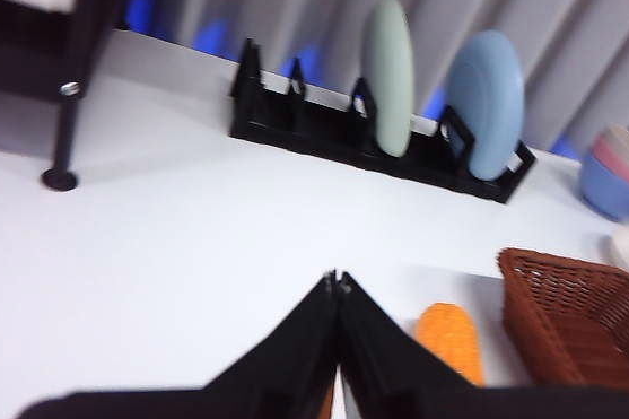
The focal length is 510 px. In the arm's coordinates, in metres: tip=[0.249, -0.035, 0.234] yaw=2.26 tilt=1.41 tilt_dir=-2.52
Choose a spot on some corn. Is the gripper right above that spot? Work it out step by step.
Corn: pixel (452, 339)
Where the gripper would land: below the image
Offset right in the image ≈ 0.151 m
Offset up in the image ≈ 0.169 m
Image right, in the arm's axes = (cos(yaw), sin(yaw)) = (cos(2.26), sin(2.26)) = (-0.636, 0.772)
Image up, in the arm's axes = (-sin(yaw), cos(yaw)) = (-0.772, -0.636)
Move = offset right · image right + offset up · image up = 0.151 · (-0.636, 0.772) + 0.169 · (-0.772, -0.636) = (-0.227, 0.009) m
Target = tip + move = (0.249, -0.035) + (-0.227, 0.009) = (0.022, -0.026) m
Length of the move = √((-0.227)² + 0.009²) = 0.227 m
Lined up (within 0.02 m)? 0.227 ≥ 0.02, so no
